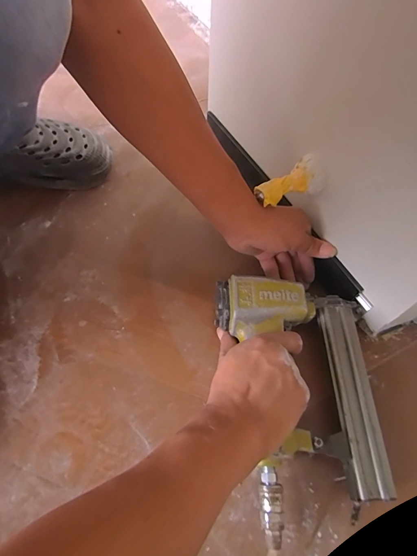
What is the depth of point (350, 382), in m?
0.322
